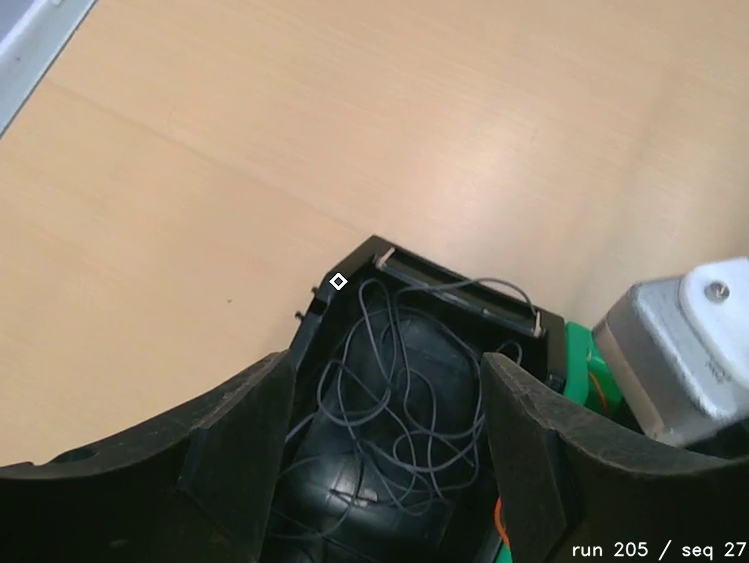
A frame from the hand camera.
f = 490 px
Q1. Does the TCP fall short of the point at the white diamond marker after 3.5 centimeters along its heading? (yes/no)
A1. yes

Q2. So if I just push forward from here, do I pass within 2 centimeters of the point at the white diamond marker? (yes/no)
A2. no

